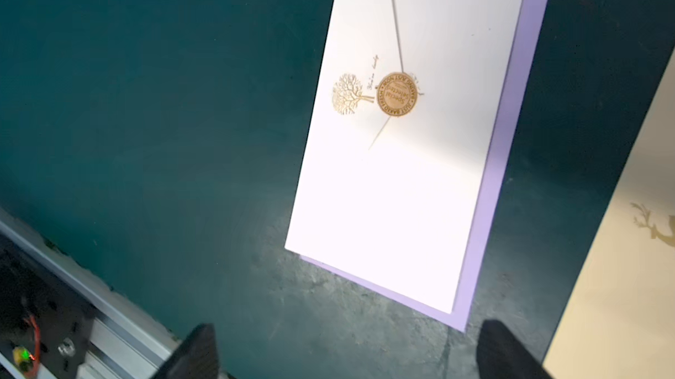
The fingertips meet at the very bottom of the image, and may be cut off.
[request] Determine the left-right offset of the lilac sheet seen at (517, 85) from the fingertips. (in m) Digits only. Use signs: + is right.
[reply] +0.098
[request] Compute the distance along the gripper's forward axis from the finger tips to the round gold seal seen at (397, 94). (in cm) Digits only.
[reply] 15.7
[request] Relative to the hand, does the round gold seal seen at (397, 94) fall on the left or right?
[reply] right
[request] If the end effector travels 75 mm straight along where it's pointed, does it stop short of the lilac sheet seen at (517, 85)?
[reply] yes
